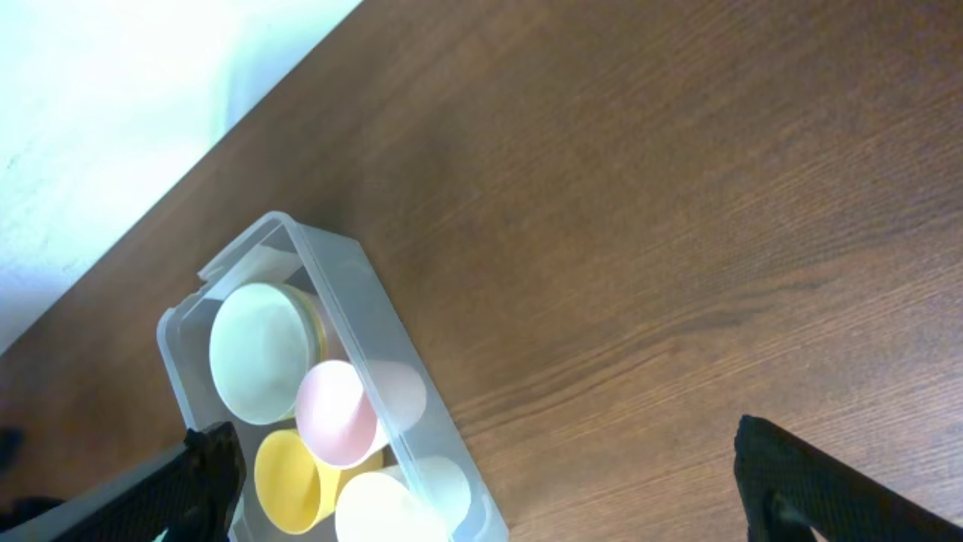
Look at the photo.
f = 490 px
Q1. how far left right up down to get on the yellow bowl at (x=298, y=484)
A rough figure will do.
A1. Shift it 14 cm to the left and 24 cm down.

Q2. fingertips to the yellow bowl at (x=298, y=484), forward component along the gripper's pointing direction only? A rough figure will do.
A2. Around 20 cm forward.

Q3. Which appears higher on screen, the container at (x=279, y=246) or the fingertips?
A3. The container at (x=279, y=246) is higher in the picture.

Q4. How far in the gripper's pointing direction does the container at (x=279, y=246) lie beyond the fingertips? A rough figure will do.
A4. Looks like 31 cm.

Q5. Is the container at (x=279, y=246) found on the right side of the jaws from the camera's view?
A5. no

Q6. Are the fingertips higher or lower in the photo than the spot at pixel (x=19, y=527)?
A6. The fingertips are higher in the photo.

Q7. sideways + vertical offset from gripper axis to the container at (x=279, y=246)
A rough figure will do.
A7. Aligning the claw with the container at (x=279, y=246) in the tool frame takes 17 cm to the left and 8 cm down.

